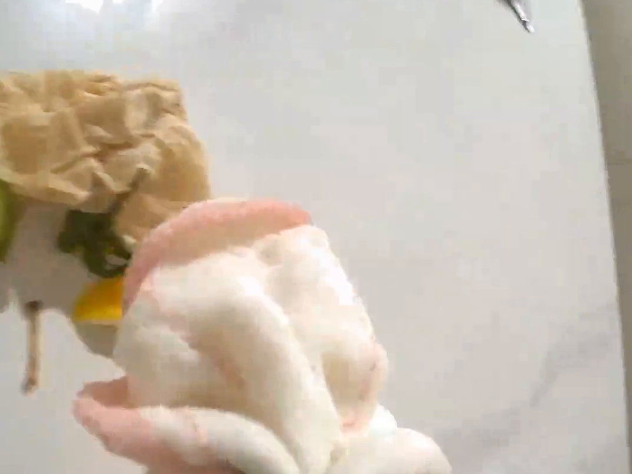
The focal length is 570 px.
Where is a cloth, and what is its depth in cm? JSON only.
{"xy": [255, 360], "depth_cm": 9.9}
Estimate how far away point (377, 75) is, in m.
0.378
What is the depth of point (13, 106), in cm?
18.0
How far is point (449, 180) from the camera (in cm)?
43.1
